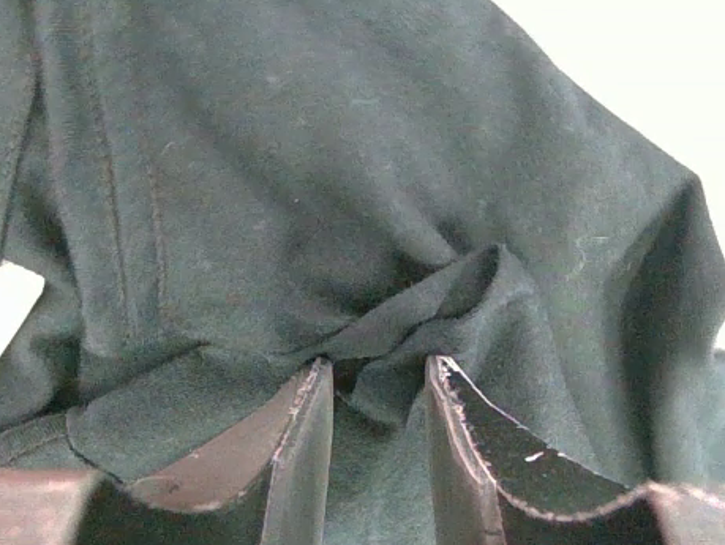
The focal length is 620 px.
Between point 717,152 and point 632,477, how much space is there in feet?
0.29

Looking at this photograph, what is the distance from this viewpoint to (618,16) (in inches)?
5.66

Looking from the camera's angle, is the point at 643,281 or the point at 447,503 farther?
the point at 643,281

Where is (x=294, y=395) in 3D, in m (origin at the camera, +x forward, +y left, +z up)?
(0.114, 0.013, -0.023)

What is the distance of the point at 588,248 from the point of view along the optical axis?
14.4 centimetres

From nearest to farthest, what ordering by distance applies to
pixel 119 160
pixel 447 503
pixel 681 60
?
pixel 447 503
pixel 119 160
pixel 681 60

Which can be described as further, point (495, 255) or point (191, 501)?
point (495, 255)

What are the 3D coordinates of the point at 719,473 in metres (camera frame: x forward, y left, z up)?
(0.164, -0.098, -0.055)

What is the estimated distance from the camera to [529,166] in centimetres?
14.0

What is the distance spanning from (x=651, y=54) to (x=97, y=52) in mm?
125

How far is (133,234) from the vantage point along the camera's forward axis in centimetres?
13.2

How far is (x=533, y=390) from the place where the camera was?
0.15 metres

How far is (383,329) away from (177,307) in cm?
4.6

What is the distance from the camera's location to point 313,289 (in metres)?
0.14

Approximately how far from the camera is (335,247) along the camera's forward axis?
0.452ft

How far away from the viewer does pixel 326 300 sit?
0.14 meters

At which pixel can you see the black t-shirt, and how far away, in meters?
[335,146], 0.130 meters
